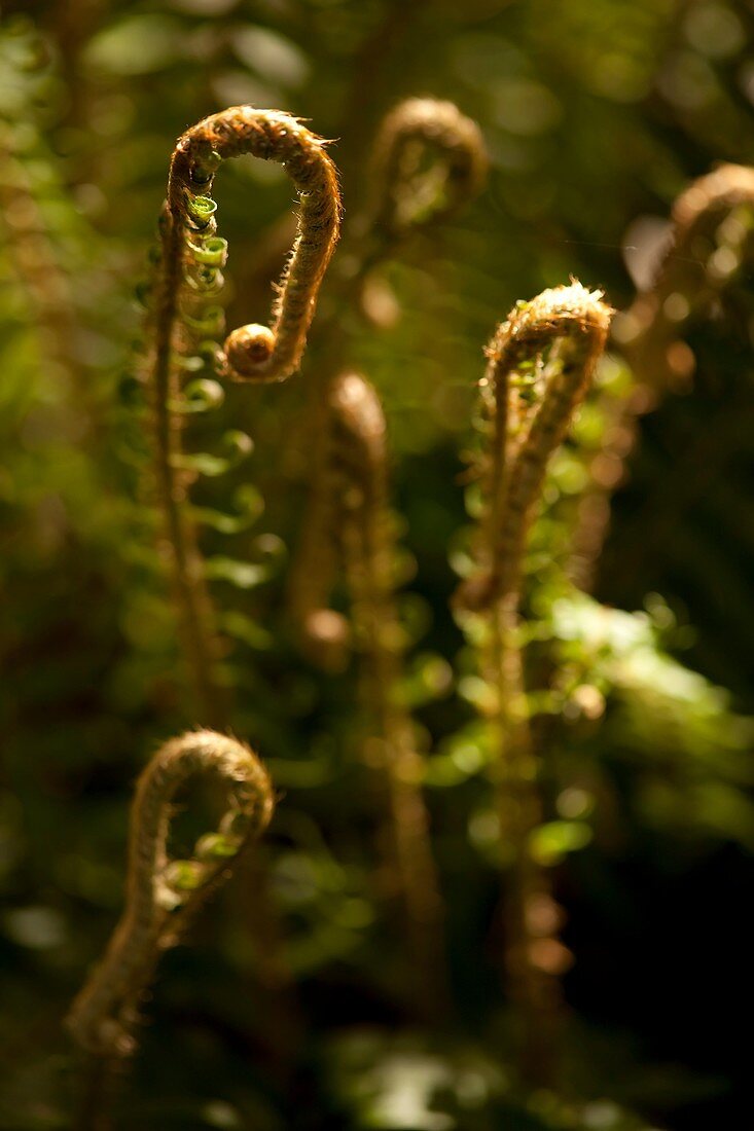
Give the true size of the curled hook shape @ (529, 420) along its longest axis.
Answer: 0.09 metres
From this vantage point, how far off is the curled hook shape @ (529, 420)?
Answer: 0.48 metres
